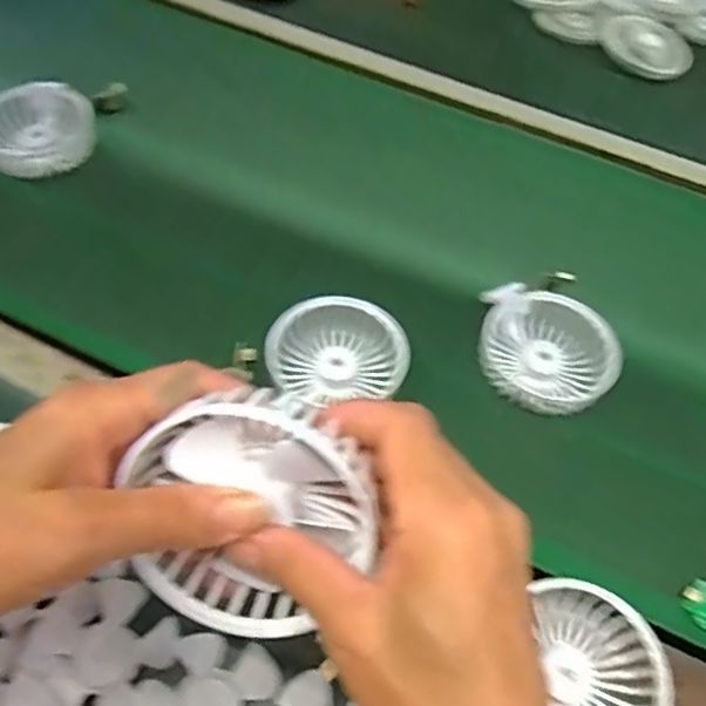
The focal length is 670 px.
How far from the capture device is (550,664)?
0.352 meters

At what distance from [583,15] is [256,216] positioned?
0.438 m

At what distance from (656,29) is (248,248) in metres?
0.533

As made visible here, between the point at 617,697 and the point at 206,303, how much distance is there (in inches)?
30.10

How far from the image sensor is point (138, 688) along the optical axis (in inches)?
13.47

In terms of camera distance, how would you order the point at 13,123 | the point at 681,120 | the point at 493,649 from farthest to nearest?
the point at 681,120 > the point at 13,123 > the point at 493,649

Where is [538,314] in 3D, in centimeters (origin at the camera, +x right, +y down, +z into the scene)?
(13.8, -2.8, 49.9)

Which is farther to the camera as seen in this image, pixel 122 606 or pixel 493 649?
pixel 122 606

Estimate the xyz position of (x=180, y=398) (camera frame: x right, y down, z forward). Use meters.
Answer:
(-0.060, 0.016, 0.231)

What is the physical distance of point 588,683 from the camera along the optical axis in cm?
35.3

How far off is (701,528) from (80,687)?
0.513m

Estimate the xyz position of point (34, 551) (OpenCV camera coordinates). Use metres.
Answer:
(-0.092, 0.057, 0.194)

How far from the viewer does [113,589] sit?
1.166 ft

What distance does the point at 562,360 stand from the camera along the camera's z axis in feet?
1.569

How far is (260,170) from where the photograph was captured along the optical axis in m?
0.789

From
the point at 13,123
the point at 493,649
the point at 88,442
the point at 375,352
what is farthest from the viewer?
the point at 13,123

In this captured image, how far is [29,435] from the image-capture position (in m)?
0.207

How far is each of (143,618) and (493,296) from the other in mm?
308

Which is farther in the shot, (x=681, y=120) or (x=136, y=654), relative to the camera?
(x=681, y=120)

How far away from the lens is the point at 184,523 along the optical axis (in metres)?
0.219

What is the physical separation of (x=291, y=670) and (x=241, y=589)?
11.9cm

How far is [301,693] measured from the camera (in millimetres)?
345

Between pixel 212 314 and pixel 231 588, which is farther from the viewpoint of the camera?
pixel 212 314
